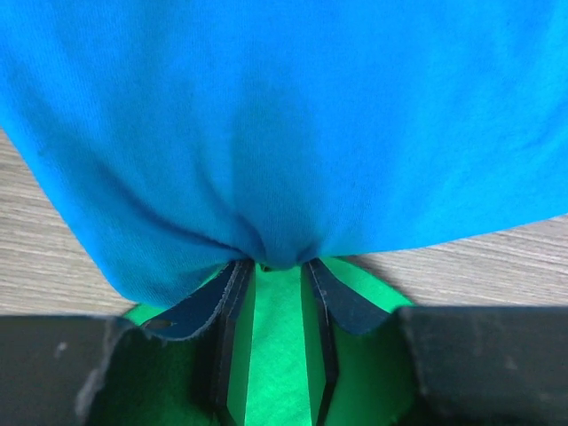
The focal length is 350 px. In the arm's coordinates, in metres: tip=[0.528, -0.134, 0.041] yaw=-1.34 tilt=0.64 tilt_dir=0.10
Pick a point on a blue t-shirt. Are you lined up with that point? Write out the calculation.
Blue t-shirt: pixel (284, 115)
Spot straight below the gripper: (277, 257)
Gap right in the image ≈ 0.001 m
Gap up in the image ≈ 0.058 m
Image right, in the arm's axes = (cos(yaw), sin(yaw)) = (cos(-1.34), sin(-1.34)) = (0.229, -0.973)
Image up, in the arm's axes = (-sin(yaw), cos(yaw)) = (0.973, 0.229)
Move = gap right · image right + gap up · image up = 0.001 · (0.229, -0.973) + 0.058 · (0.973, 0.229) = (0.057, 0.012) m
Target = tip + move = (0.528, -0.134) + (0.057, 0.012) = (0.585, -0.122) m
Length of the move = √(0.057² + 0.012²) = 0.058 m
Lined up (within 0.02 m)? 0.058 ≥ 0.02, so no
